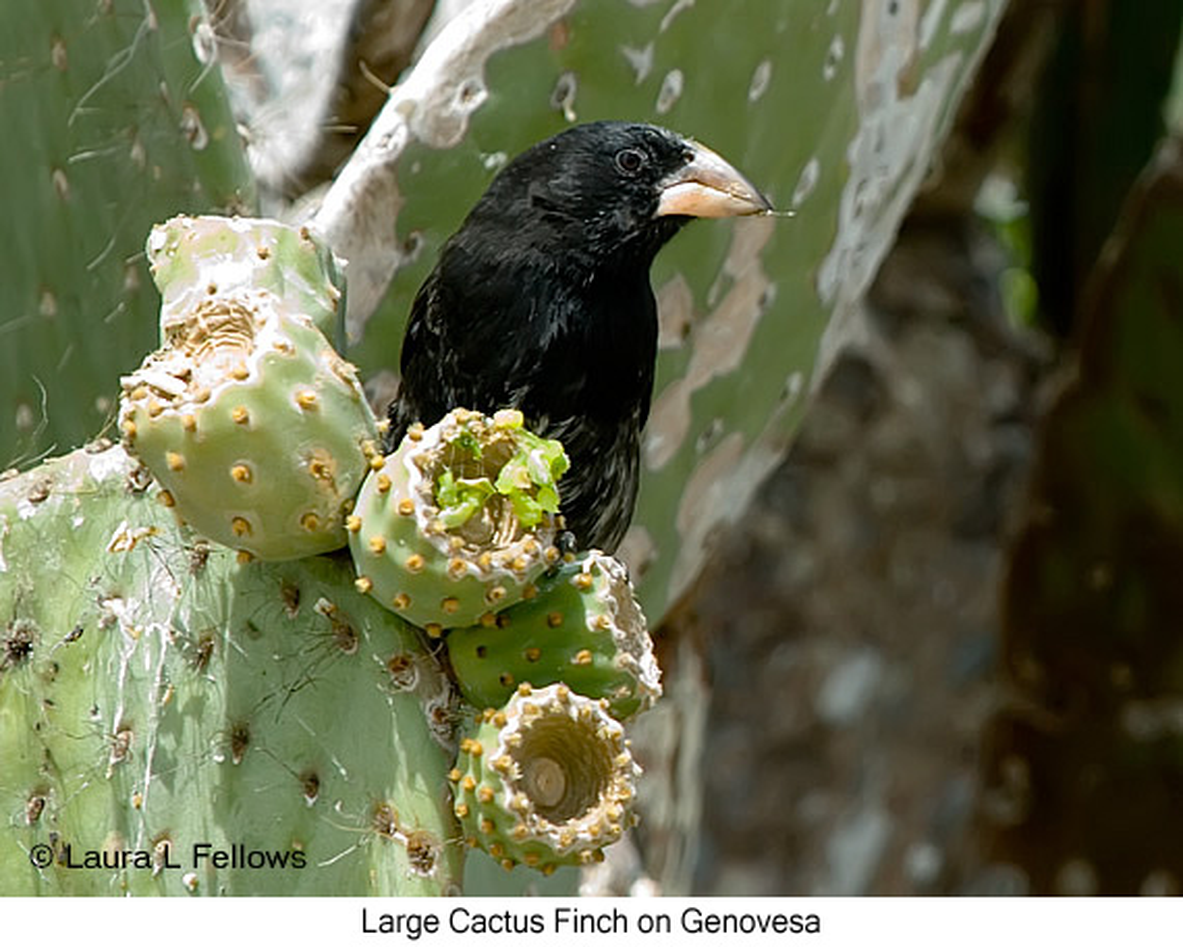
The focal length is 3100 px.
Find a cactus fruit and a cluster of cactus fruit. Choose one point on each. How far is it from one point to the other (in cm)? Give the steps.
Cactus fruit: at (250, 393), depth ≈ 36.3 cm
Cluster of cactus fruit: at (401, 530), depth ≈ 36.1 cm
Gap across the image ≈ 2.4 cm
Depth gap = 36.3 − 36.1 = 0.2 cm
Total distance = √(gap across the image² + depth gap²) = √(2.4² + 0.2²) = 2.4 cm
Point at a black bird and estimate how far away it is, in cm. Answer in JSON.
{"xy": [563, 302], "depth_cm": 50.8}
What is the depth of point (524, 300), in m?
0.506
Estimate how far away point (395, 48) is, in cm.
59.1
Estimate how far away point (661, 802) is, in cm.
62.1
